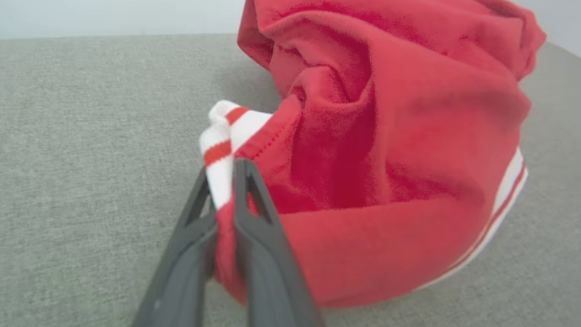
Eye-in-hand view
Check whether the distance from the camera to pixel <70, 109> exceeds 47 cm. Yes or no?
no
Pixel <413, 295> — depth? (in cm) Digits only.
16.7
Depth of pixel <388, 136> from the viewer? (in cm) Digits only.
14.1
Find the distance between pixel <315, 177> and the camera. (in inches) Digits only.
5.9
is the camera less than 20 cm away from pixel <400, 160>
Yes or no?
yes
